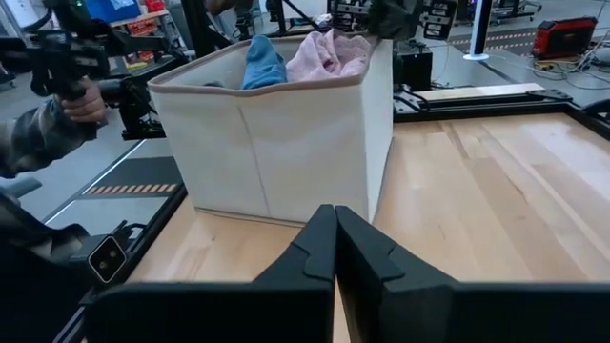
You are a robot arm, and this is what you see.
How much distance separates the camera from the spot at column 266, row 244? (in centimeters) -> 41.5 cm
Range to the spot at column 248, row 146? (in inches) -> 16.2 in
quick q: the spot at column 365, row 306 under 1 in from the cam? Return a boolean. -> False
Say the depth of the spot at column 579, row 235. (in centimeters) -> 36.4 cm
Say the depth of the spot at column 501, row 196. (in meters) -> 0.440 m
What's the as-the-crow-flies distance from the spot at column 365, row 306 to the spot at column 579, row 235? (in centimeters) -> 43.2 cm
